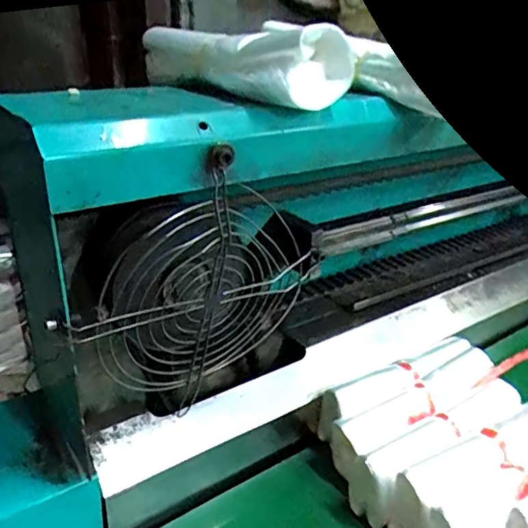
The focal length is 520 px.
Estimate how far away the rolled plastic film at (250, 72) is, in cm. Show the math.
Endpoints: (146, 59), (356, 69)
Physical span ≈ 16.5 cm
Span in pixels = √((356 − 146)² + (69 − 59)²) = 210 px
Depth = focal length × physical span ÷ span in pixels = 520 × 16.5 ÷ 210 = 40.9 cm
